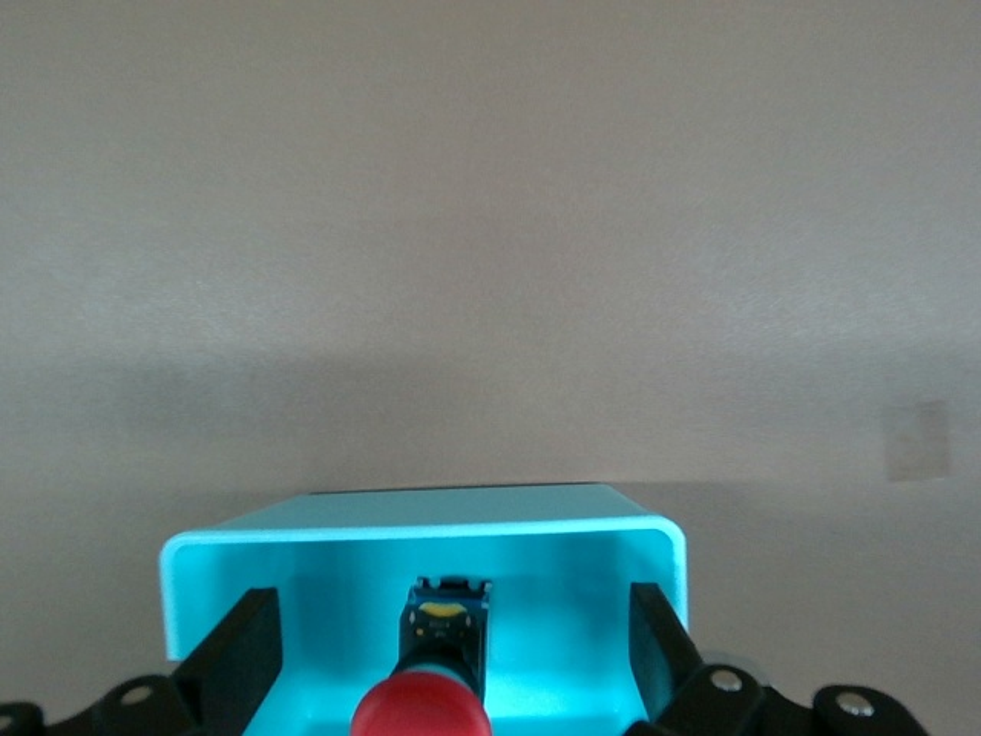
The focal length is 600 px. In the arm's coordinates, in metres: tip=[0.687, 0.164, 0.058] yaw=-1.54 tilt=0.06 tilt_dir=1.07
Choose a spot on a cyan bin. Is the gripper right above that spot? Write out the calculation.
Cyan bin: pixel (422, 529)
Going straight down, the gripper lands at: (478, 523)
Error right in the image ≈ -0.009 m
Error up in the image ≈ 0.019 m
Image right, in the arm's axes = (cos(yaw), sin(yaw)) = (cos(-1.54), sin(-1.54)) = (0.031, -1.000)
Image up, in the arm's axes = (-sin(yaw), cos(yaw)) = (1.000, 0.031)
Move = error right · image right + error up · image up = -0.009 · (0.031, -1.000) + 0.019 · (1.000, 0.031) = (0.019, 0.010) m
New position = tip + move = (0.687, 0.164) + (0.019, 0.010) = (0.706, 0.174) m
Distance to move = √(0.019² + 0.010²) = 0.021 m
Lined up (within 0.02 m)? 0.021 ≥ 0.02, so no
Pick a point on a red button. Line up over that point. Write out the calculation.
Red button: pixel (425, 713)
Going straight down, the gripper lands at: (478, 523)
Error right in the image ≈ -0.008 m
Error up in the image ≈ -0.026 m
Image right, in the arm's axes = (cos(yaw), sin(yaw)) = (cos(-1.54), sin(-1.54)) = (0.031, -1.000)
Image up, in the arm's axes = (-sin(yaw), cos(yaw)) = (1.000, 0.031)
Move = error right · image right + error up · image up = -0.008 · (0.031, -1.000) + (-0.026) · (1.000, 0.031) = (-0.026, 0.007) m
New position = tip + move = (0.687, 0.164) + (-0.026, 0.007) = (0.661, 0.171) m
Distance to move = √((-0.026)² + 0.007²) = 0.027 m
Lined up to begin with (within 0.02 m)? 0.027 ≥ 0.02, so no
